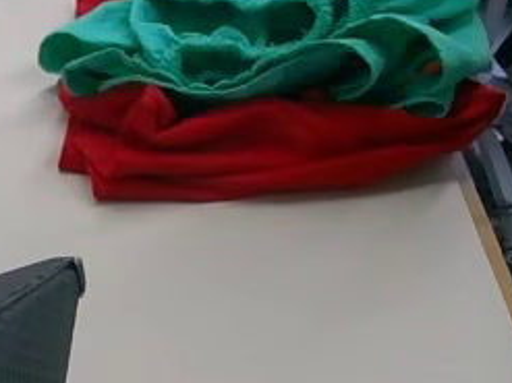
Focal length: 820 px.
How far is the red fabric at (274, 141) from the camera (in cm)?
37.8
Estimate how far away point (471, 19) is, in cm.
44.0
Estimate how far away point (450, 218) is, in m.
0.362
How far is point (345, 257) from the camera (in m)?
0.330
